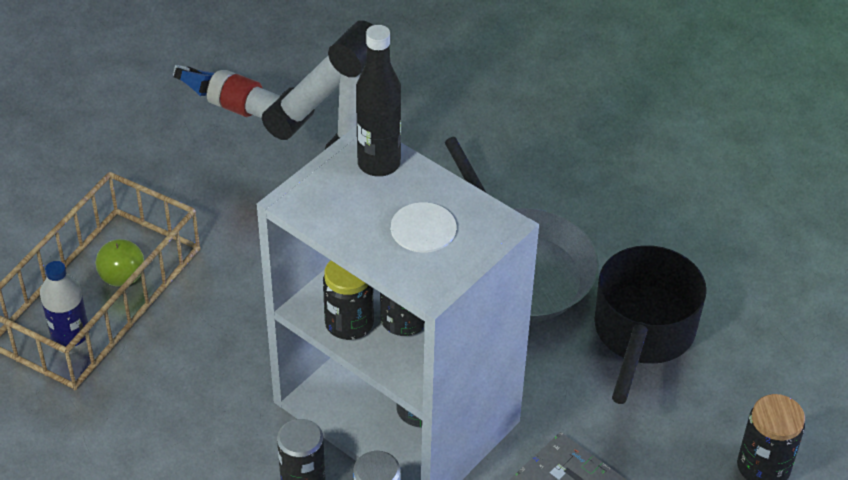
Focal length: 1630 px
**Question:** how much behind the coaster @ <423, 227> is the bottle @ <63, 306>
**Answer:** Close to 0.33 m.

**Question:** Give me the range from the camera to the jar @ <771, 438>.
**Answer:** It's roughly 2.34 m from the lens.

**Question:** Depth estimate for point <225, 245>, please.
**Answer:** Approximately 2.74 m.

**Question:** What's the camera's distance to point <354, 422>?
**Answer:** Estimated at 2.48 m.

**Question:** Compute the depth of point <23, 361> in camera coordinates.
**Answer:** 2.56 m from the camera.

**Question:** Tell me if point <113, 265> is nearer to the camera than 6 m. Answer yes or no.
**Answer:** yes

